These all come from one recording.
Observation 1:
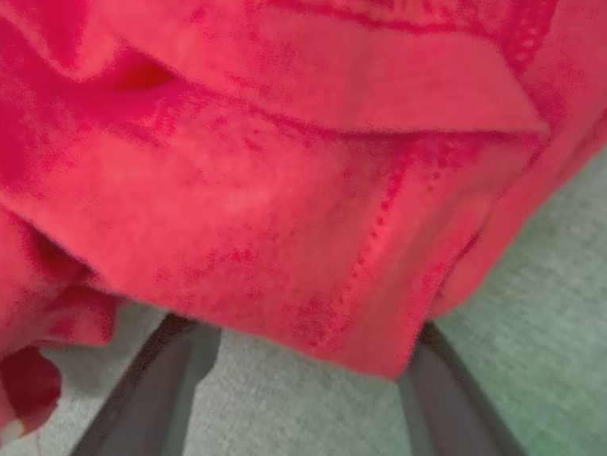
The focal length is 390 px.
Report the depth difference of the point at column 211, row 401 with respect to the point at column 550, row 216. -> Around 0.025 metres deeper.
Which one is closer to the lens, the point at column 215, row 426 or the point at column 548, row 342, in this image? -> I'd say the point at column 548, row 342.
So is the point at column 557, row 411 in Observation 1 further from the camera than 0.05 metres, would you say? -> yes
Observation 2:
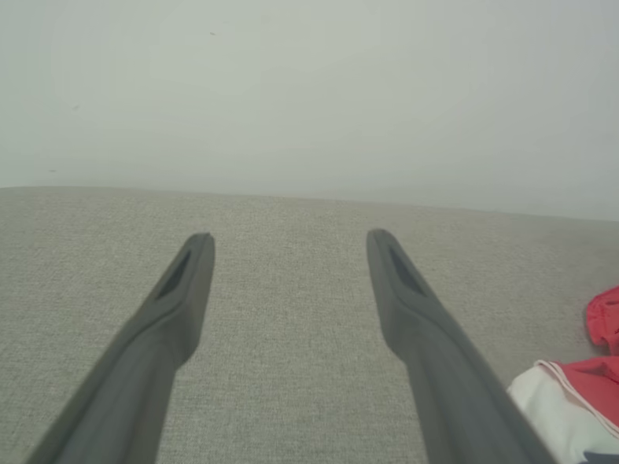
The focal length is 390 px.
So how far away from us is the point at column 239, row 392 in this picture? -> Estimated at 0.239 metres.
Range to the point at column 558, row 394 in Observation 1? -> Somewhere near 0.078 metres.
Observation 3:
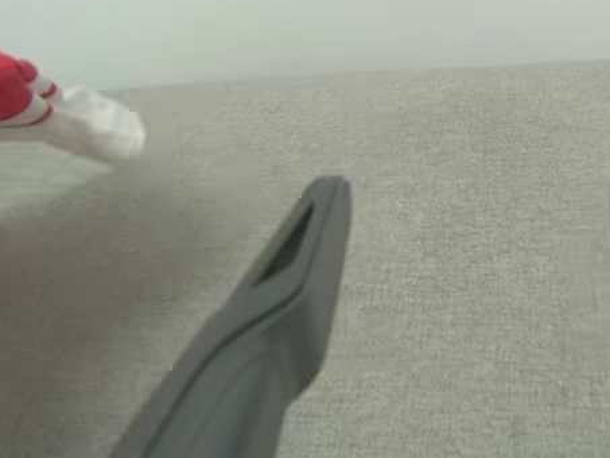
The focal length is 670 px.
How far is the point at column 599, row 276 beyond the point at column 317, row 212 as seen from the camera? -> Close to 0.158 metres.
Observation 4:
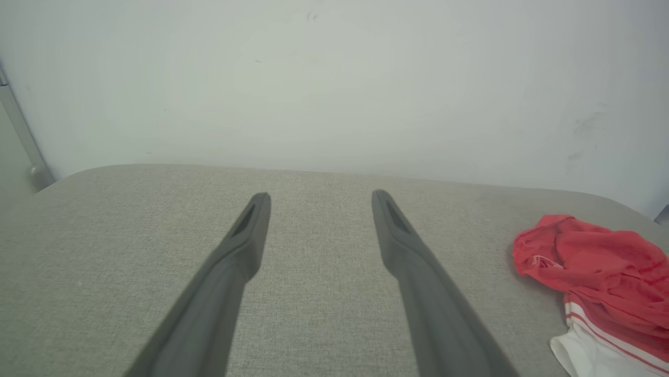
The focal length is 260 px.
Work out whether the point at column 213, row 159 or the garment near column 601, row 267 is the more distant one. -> The point at column 213, row 159, I'd say.
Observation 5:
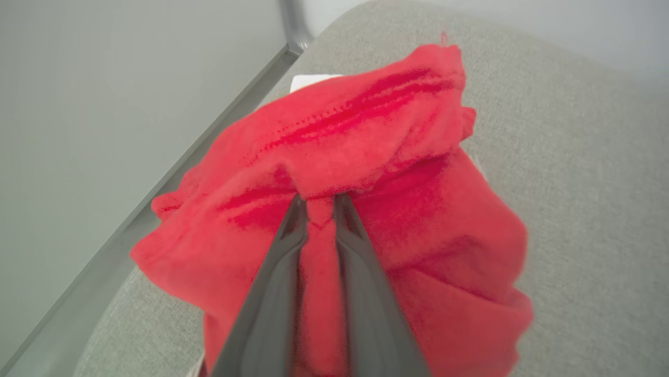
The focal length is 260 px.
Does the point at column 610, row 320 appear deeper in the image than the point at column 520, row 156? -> no
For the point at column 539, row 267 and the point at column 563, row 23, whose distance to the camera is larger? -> The point at column 563, row 23.
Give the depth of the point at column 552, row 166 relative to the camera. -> I'd estimate 0.198 metres.
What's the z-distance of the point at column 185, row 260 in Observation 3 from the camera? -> About 0.341 metres.
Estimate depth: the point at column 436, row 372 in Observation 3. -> Roughly 0.250 metres.
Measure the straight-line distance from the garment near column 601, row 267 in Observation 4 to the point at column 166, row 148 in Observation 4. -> About 0.800 metres.
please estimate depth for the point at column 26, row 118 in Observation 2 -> Close to 0.583 metres.
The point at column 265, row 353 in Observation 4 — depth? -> 0.195 metres or so.
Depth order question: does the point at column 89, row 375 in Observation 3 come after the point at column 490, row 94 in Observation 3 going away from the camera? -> no
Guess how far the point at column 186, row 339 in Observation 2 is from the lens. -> Roughly 0.081 metres from the viewpoint.
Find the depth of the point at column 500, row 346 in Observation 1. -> Its depth is about 0.080 metres.
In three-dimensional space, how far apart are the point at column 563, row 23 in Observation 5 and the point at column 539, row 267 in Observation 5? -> About 0.404 metres apart.
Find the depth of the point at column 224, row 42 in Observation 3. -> 0.708 metres, roughly.
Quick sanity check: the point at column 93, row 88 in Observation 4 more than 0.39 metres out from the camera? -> yes
